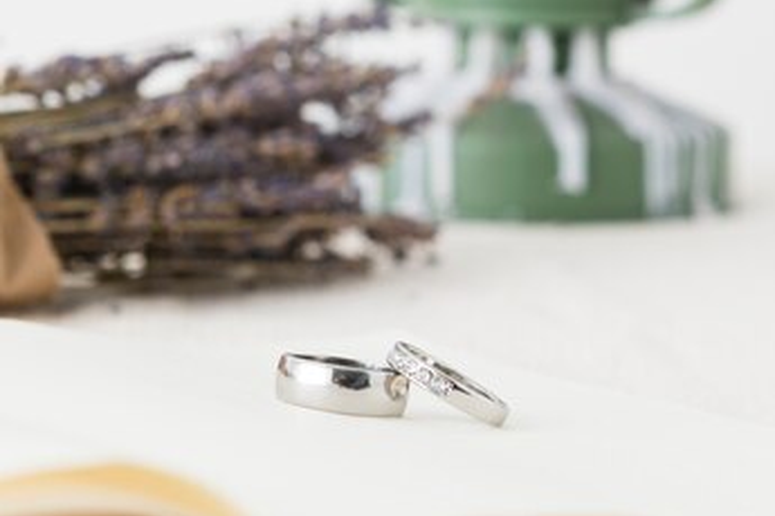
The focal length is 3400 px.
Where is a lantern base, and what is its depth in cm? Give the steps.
Location: (555, 146)
Opposite edges: (403, 142), (726, 155)
Size in the image = sqrt((726 - 403)^2 + (155 - 142)^2) = 323 px
Actual size ≈ 10.3 cm
Distance = focal length * actual size / size in the image = 3400 * 10.3 / 323 = 108.4 cm
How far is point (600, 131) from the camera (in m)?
1.08
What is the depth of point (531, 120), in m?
1.08
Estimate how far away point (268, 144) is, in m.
0.92
